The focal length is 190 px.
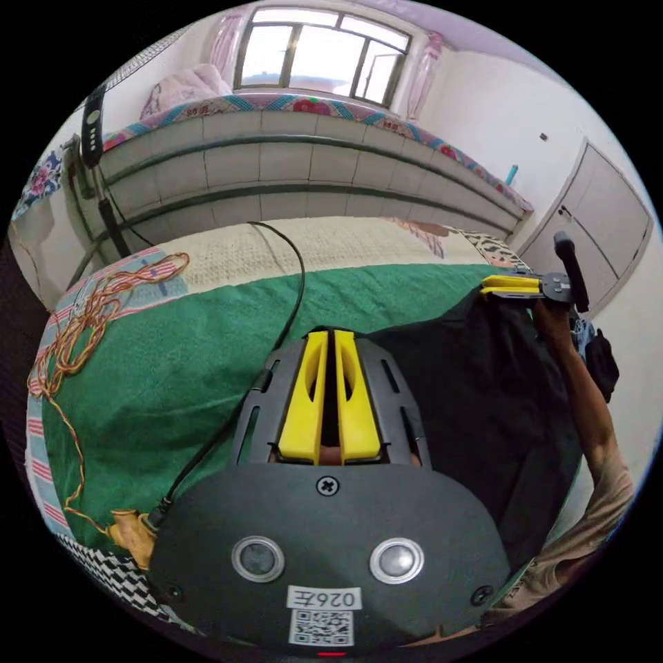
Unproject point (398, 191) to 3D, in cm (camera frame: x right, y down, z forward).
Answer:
(33.1, -77.5, 83.4)

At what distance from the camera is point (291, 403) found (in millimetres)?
77

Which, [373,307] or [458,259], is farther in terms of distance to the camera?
[458,259]

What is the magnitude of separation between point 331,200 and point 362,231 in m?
0.565

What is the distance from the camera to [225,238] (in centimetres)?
30.9

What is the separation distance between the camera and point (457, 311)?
0.273 m

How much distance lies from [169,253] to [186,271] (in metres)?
0.091

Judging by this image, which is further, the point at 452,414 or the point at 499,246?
the point at 499,246

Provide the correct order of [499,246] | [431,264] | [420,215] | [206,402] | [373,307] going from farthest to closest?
1. [420,215]
2. [499,246]
3. [431,264]
4. [373,307]
5. [206,402]

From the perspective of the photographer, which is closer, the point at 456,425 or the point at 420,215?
the point at 456,425

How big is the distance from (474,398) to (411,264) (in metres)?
0.256

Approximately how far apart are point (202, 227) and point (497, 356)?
3.447 feet

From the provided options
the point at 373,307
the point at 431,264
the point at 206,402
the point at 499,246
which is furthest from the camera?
the point at 499,246

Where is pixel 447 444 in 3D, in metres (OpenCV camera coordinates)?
(0.124, 0.119, 0.175)

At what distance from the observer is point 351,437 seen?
2.61 inches

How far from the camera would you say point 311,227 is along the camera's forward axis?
1.223 ft

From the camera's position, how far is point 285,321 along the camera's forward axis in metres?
0.218

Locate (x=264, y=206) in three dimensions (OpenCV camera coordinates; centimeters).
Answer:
(-30.9, -56.1, 69.0)

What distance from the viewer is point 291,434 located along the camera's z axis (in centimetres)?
6.6

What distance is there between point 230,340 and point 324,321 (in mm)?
111

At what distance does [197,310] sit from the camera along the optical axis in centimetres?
20.7

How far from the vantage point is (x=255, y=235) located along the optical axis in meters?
0.322

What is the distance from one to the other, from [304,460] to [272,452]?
12mm
